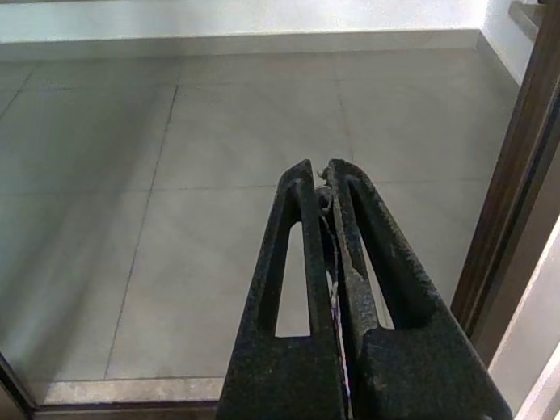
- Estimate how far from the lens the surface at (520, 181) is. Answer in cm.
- ~58.2 cm
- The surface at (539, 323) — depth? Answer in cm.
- ~62.0 cm
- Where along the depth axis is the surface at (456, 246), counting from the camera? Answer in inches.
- ~54.6 in
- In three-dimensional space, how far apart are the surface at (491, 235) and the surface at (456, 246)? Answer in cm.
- ~75.2 cm
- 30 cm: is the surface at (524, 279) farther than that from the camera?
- yes
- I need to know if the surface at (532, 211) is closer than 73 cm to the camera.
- yes
